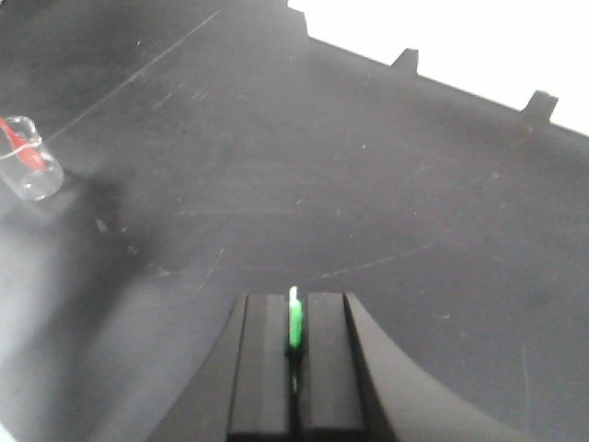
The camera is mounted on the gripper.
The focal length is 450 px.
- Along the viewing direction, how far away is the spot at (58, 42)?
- Around 0.665m.
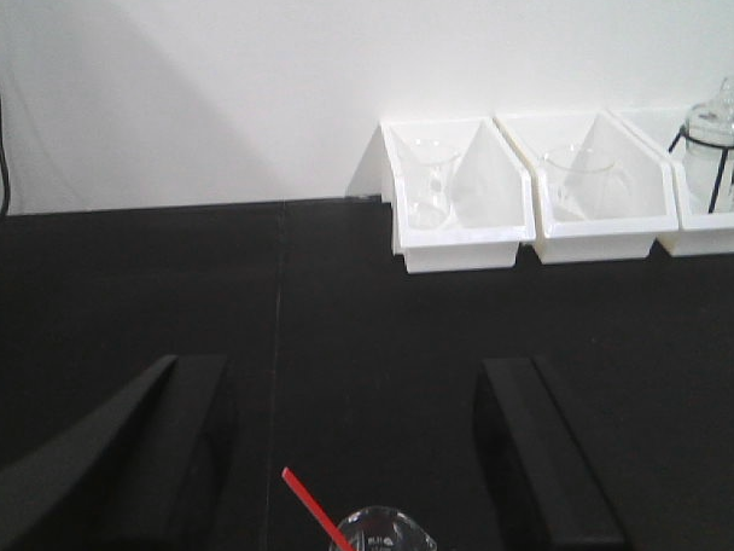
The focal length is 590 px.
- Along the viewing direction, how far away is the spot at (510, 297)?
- Around 0.669m.
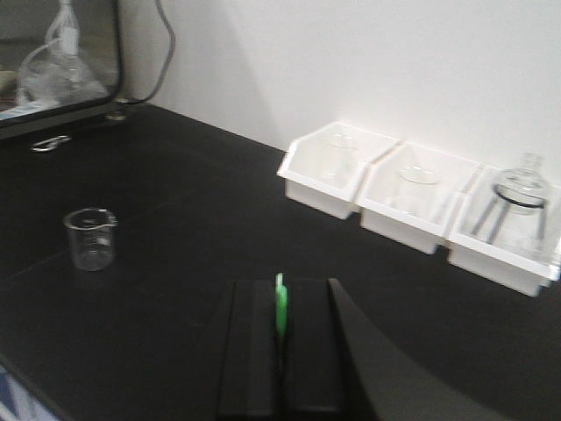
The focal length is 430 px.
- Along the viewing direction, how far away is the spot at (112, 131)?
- Around 1.077m.
